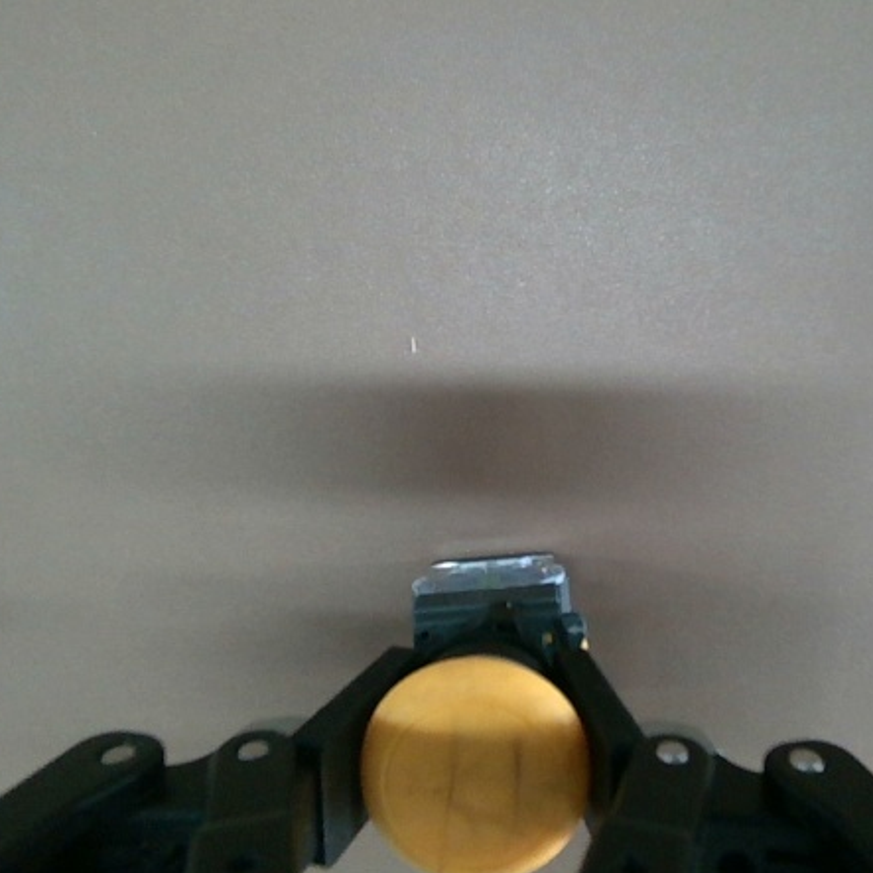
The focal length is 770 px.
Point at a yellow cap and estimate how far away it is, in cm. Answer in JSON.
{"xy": [473, 747], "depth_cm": 12.0}
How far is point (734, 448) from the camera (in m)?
0.200
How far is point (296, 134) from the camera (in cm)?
19.2
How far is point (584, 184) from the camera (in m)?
0.193
